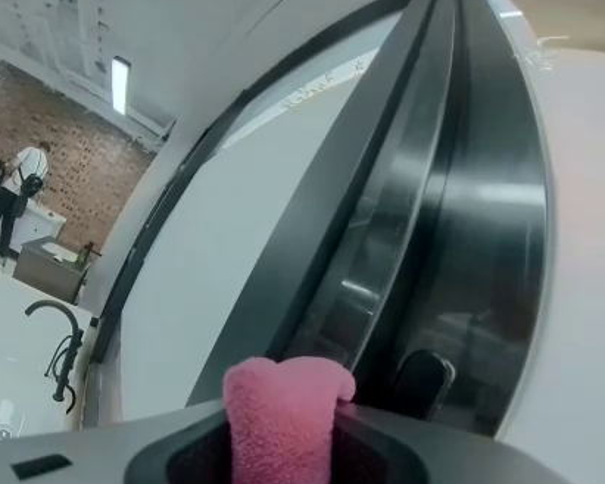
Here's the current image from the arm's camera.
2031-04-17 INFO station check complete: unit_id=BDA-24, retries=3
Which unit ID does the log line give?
BDA-24

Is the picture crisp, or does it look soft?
Somewhat soft and blurry

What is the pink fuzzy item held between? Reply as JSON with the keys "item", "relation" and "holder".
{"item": "pink cloth", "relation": "held between", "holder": "dark gripper jaws"}

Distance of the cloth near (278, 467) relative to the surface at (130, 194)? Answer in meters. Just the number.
3.88

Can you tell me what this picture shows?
A tilted wide-angle view from a gripper holding a pink cloth close to a shiny dark metal surface, with a black faucet, a brick wall and a person in the background.

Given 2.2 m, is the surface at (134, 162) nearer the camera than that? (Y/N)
N

